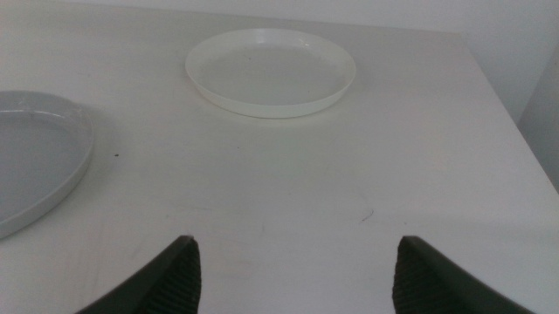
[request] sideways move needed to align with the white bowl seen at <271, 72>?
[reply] 1.8 cm left
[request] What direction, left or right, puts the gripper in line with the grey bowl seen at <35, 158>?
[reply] left
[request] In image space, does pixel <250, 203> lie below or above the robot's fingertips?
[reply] above
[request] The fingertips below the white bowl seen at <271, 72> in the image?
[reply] yes
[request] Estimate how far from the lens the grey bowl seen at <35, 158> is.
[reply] 33.0 cm
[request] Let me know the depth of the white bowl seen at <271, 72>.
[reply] 45.8 cm
